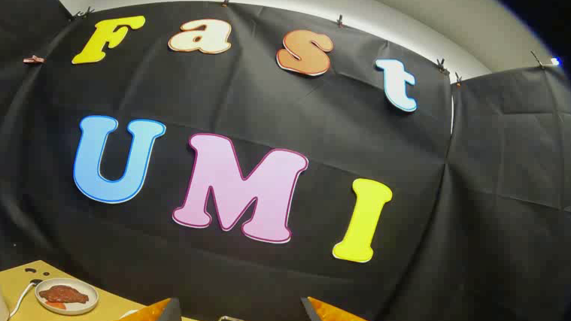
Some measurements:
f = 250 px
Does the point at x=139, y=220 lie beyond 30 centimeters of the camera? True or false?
true
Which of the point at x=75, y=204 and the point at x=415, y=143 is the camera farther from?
the point at x=415, y=143
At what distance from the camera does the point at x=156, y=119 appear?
around 69.6 centimeters
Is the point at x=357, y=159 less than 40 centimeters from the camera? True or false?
false
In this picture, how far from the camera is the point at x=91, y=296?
around 43.9 centimeters
